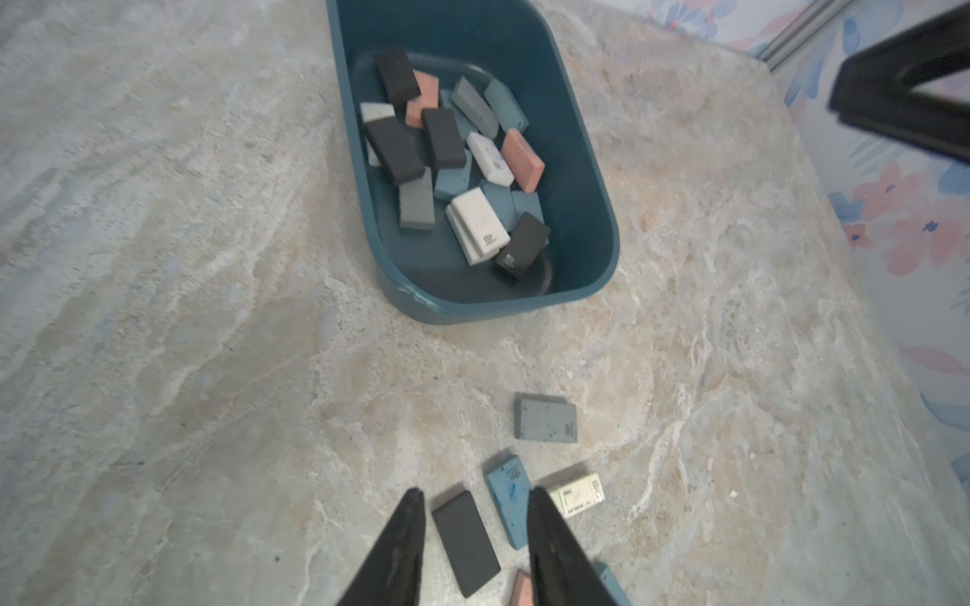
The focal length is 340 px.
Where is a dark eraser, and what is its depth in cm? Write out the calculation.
Pixel: (473, 560)
Edges: (445, 552), (487, 535)
Apparent size = √((487 − 445)² + (552 − 535)²) = 45 px
True size ≈ 2.5 cm
Distance = focal length × true size / apparent size = 340 × 2.5 / 45 = 18.9 cm
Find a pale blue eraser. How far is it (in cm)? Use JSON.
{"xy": [506, 481], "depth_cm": 21.3}
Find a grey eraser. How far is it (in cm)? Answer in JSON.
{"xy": [543, 419], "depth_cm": 23.3}
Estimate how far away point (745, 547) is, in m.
0.27
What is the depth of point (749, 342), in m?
0.34
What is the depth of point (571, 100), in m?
0.25
